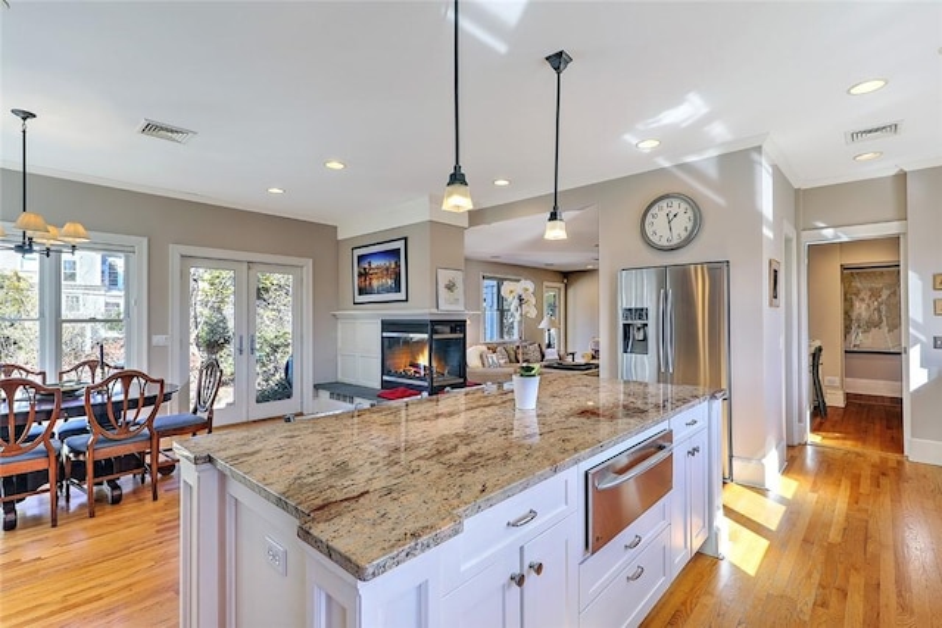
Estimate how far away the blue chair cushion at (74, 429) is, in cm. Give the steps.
Edges: (55, 433), (88, 423)
Actual size ≈ 25.6 cm
Size in the image = sqrt((88 - 55)^2 + (433 - 423)^2) = 34 px
Focal length ≈ 460 px
Distance = focal length * actual size / size in the image = 460 * 25.6 / 34 = 346.4 cm
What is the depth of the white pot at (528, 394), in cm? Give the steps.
Edges: (526, 376), (526, 410)
Actual size ≈ 15.9 cm
Size in the image = 410 - 376 = 34 px
Distance = focal length * actual size / size in the image = 460 * 15.9 / 34 = 215.1 cm
